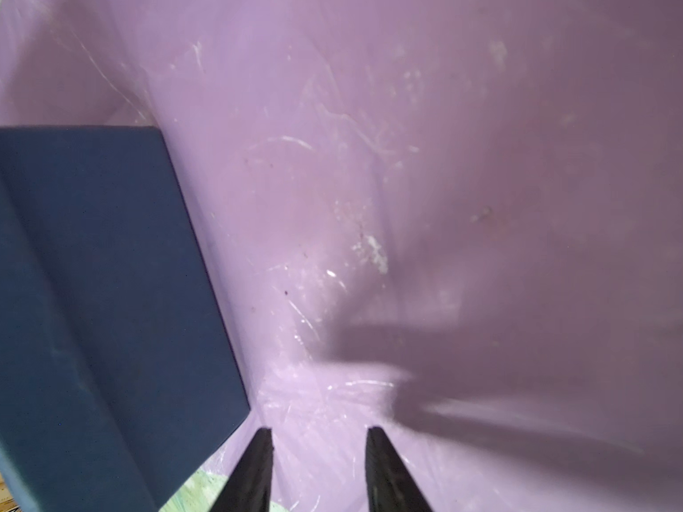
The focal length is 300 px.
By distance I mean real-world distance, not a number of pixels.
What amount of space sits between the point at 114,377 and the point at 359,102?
0.346ft

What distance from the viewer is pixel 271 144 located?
0.091 meters

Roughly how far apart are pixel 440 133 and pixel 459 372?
5.9 cm

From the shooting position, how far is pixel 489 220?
7.1 centimetres

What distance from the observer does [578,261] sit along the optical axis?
65 mm

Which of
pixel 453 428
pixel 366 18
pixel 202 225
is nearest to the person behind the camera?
pixel 366 18

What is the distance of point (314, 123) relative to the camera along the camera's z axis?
8.3 cm

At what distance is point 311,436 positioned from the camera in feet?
0.408

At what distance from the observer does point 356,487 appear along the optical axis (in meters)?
0.120

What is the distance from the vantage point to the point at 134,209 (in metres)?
0.100

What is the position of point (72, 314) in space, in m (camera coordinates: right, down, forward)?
(-0.080, 0.016, 0.081)

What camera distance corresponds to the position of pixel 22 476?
0.067 meters

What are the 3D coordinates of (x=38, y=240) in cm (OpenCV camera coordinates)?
(-8.4, -0.4, 7.7)

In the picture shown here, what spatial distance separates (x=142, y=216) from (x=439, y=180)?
0.098 metres

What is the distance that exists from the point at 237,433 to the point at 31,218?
13.1 cm

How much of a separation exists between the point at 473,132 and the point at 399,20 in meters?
0.027

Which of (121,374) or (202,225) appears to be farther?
(202,225)

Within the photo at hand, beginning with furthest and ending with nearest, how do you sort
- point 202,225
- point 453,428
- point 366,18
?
1. point 202,225
2. point 453,428
3. point 366,18

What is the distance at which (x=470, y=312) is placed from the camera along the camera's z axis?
0.257ft

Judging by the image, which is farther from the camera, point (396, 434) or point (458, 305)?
point (396, 434)

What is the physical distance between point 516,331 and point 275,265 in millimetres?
74

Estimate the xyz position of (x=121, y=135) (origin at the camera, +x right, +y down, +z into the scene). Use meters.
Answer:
(-0.075, -0.039, 0.099)
